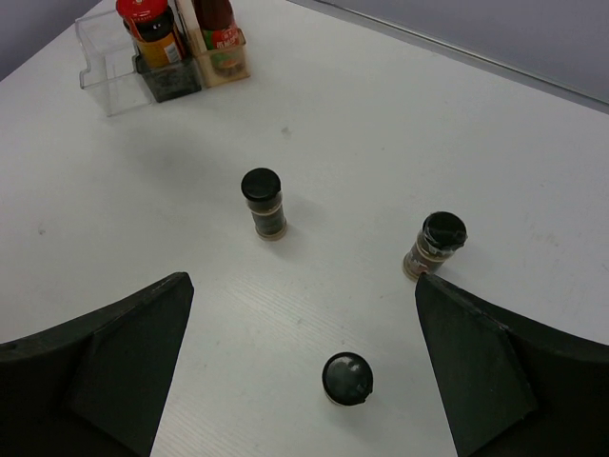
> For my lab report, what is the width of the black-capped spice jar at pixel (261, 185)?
Approximately 1.3 inches.
